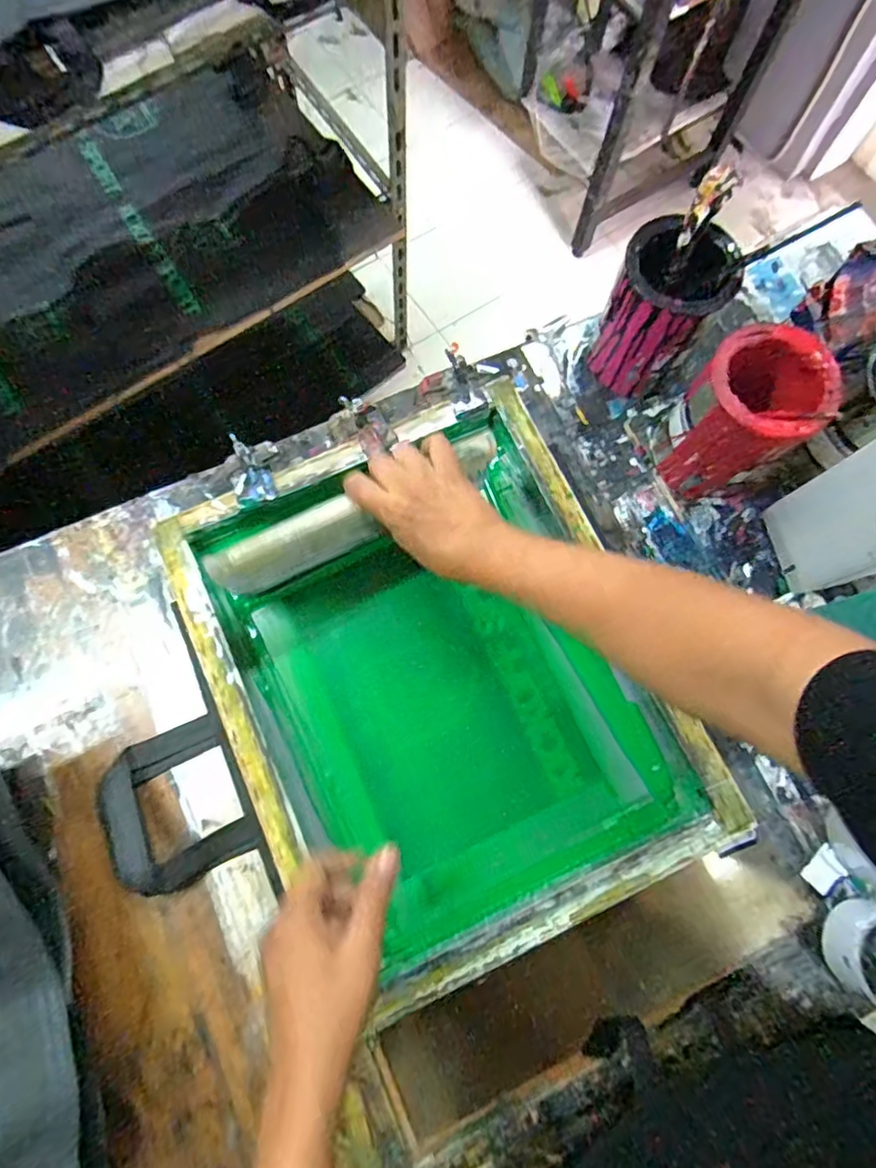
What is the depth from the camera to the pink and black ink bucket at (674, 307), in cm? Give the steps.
Edges: (724, 229), (589, 373)
Actual span parallel to the image plane ~ 19.8 cm
Span in pixels = sqrt((724 - 589)**2 + (373 - 229)**2) = 197 px
Focal length ~ 580 px
Depth = focal length * actual span / span in pixels = 580 * 19.8 / 197 = 58.3 cm
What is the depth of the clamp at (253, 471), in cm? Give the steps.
Edges: (231, 432), (249, 505)
Actual span parallel to the image plane ~ 7.4 cm
Span in pixels = sqrt((249 - 231)**2 + (505 - 432)**2) = 75 px
Depth = focal length * actual span / span in pixels = 580 * 7.4 / 75 = 57.2 cm
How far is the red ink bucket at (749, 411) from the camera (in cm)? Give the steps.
Edges: (656, 468), (839, 367)
Actual span parallel to the image plane ~ 20.5 cm
Span in pixels = sqrt((839 - 656)**2 + (468 - 367)**2) = 209 px
Depth = focal length * actual span / span in pixels = 580 * 20.5 / 209 = 56.9 cm
